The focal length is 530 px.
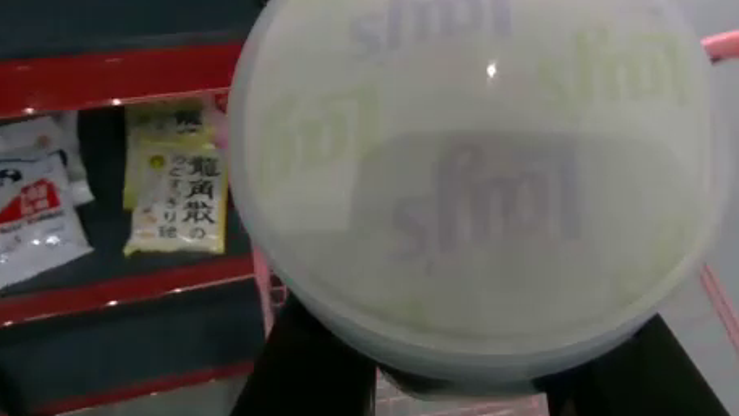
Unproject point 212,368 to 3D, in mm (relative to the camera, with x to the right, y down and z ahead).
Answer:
(-305, 311, 1064)

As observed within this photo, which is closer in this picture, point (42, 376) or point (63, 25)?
point (63, 25)

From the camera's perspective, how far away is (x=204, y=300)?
1104mm

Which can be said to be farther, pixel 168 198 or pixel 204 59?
pixel 168 198

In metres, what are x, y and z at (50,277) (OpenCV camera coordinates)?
(-0.421, 0.092, 0.735)

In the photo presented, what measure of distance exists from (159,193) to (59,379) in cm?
52.2

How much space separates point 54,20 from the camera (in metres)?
0.402

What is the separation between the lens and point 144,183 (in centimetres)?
77.2

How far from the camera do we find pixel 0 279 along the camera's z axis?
2.373 ft

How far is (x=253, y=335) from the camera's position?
107.9 cm

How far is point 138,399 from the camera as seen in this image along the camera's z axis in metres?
1.096

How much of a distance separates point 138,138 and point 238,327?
448mm

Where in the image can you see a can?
(482, 146)

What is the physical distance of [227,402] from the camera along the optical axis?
1.107m

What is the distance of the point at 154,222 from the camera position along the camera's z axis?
0.751m

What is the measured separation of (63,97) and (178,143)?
0.406 m

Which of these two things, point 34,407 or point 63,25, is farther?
point 34,407

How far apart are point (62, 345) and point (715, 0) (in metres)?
2.305
